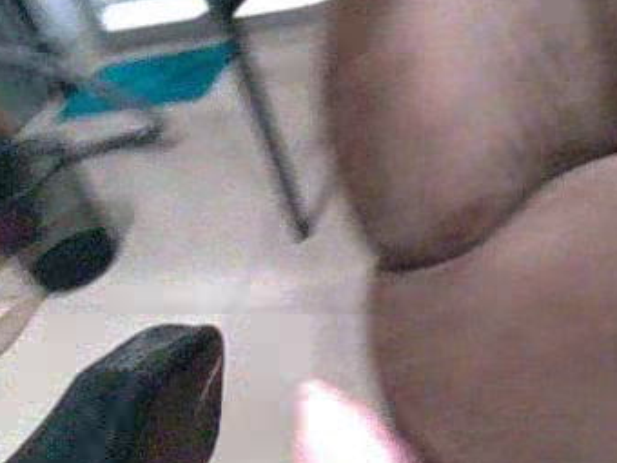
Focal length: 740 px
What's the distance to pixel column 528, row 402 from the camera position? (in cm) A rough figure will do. 61 centimeters.
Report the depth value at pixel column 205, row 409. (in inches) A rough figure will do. 4 inches.
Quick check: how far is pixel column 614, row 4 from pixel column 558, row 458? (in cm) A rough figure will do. 49 centimeters.
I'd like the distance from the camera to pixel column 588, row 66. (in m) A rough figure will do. 0.81 meters.
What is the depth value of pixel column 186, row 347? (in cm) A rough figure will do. 9 centimeters.
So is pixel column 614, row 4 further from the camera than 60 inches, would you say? No.
